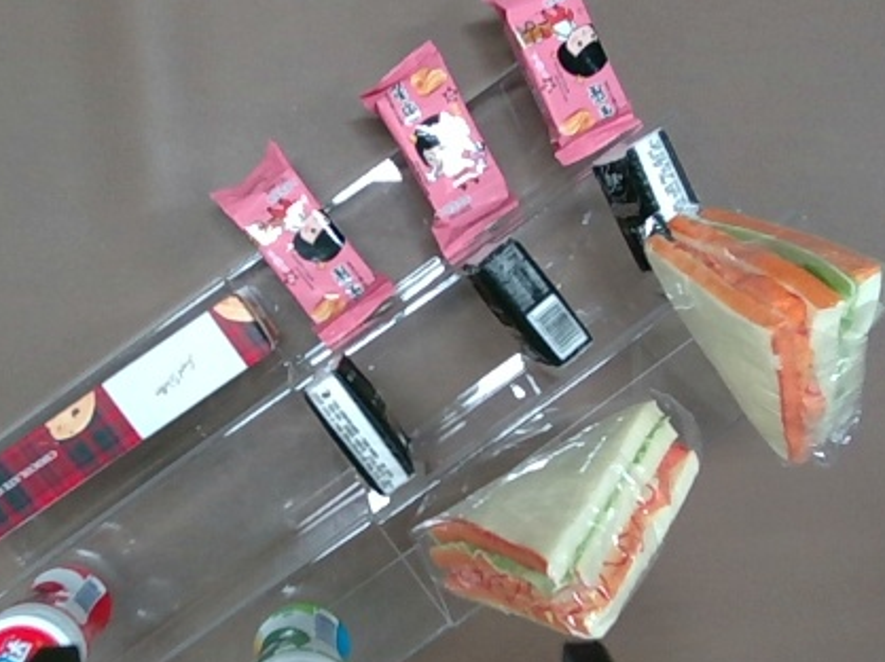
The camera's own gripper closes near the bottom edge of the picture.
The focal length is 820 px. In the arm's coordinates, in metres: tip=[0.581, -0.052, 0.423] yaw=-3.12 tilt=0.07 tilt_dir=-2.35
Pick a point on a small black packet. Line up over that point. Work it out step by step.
Small black packet: pixel (511, 284)
Going straight down, the gripper lands at: (341, 427)
Offset right in the image ≈ 0.093 m
Offset up in the image ≈ 0.076 m
Image right, in the arm's axes = (cos(yaw), sin(yaw)) = (cos(-3.12), sin(-3.12)) = (-1.000, -0.022)
Image up, in the arm's axes = (-sin(yaw), cos(yaw)) = (0.022, -1.000)
Move = offset right × image right + offset up × image up = 0.093 × (-1.000, -0.022) + 0.076 × (0.022, -1.000) = (-0.091, -0.078) m
Target = tip + move = (0.581, -0.052) + (-0.091, -0.078) = (0.490, -0.130) m
Distance to move = √((-0.091)² + (-0.078)²) = 0.120 m
Lined up already (within 0.02 m)? 0.120 ≥ 0.02, so no
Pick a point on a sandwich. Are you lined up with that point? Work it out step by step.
Sandwich: pixel (553, 544)
Going straight down, the gripper lands at: (341, 427)
Offset right in the image ≈ 0.089 m
Offset up in the image ≈ -0.036 m
Image right, in the arm's axes = (cos(yaw), sin(yaw)) = (cos(-3.12), sin(-3.12)) = (-1.000, -0.022)
Image up, in the arm's axes = (-sin(yaw), cos(yaw)) = (0.022, -1.000)
Move = offset right × image right + offset up × image up = 0.089 × (-1.000, -0.022) + (-0.036) × (0.022, -1.000) = (-0.090, 0.034) m
Target = tip + move = (0.581, -0.052) + (-0.090, 0.034) = (0.491, -0.018) m
Distance to move = √((-0.090)² + 0.034²) = 0.096 m
Lined up (within 0.02 m)? 0.096 ≥ 0.02, so no
